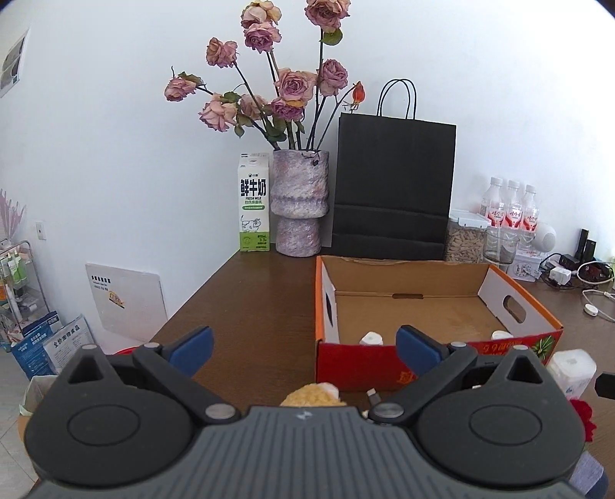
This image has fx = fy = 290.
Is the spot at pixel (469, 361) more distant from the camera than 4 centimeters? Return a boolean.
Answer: True
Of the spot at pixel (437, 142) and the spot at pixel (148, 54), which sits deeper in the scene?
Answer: The spot at pixel (148, 54)
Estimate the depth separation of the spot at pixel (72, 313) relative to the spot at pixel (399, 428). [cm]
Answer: 103.5 centimeters
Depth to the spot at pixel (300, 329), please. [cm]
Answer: 40.0 centimeters
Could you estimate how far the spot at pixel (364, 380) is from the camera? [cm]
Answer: 27.5 centimeters
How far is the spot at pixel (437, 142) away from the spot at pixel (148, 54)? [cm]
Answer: 87.0 centimeters
